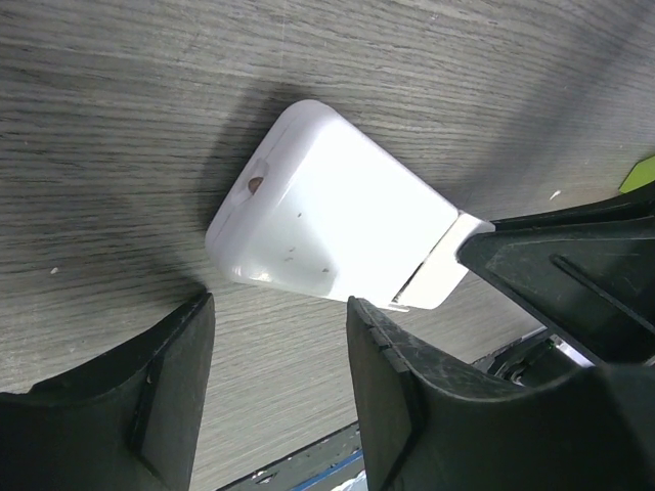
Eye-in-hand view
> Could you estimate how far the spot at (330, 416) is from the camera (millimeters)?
292
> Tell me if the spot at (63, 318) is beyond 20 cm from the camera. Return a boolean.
False
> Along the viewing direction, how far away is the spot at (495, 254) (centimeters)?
19.3
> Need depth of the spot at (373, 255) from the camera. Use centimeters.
16.1
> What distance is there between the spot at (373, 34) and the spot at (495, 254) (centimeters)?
11.0
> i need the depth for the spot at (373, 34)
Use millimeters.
125
